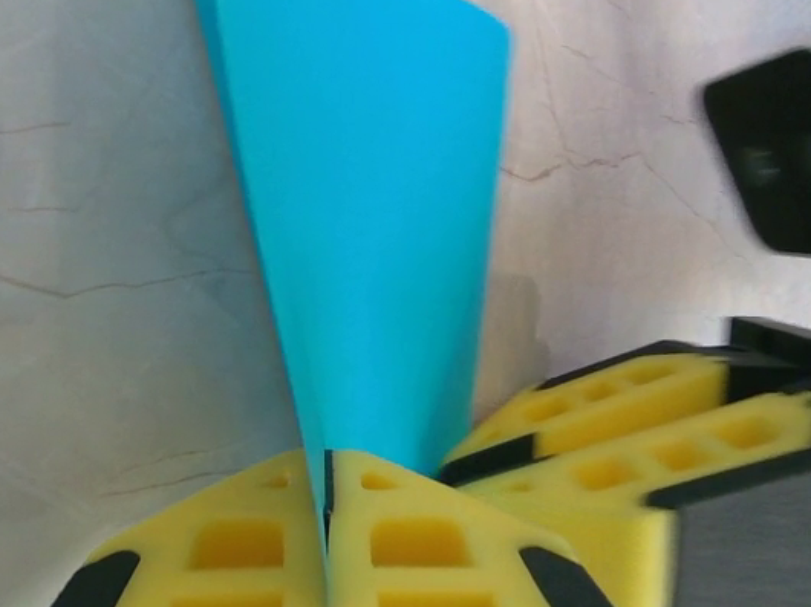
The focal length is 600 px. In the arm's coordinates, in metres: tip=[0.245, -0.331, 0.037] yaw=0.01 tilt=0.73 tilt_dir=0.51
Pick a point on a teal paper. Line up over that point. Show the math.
Teal paper: pixel (363, 78)
Where the gripper would land: (263, 445)
Gap right in the picture ≈ 0.021 m
Gap up in the picture ≈ 0.065 m
Picture right, in the arm's axes = (cos(yaw), sin(yaw)) = (cos(0.01), sin(0.01)) = (1.000, 0.010)
Picture up, in the arm's axes = (-sin(yaw), cos(yaw)) = (-0.010, 1.000)
Move = gap right × picture right + gap up × picture up = 0.021 × (1.000, 0.010) + 0.065 × (-0.010, 1.000) = (0.020, 0.065) m
Target = tip + move = (0.245, -0.331) + (0.020, 0.065) = (0.265, -0.266) m
Length of the move = √(0.020² + 0.065²) = 0.068 m
Lined up before the move (within 0.02 m)? 0.068 ≥ 0.02, so no
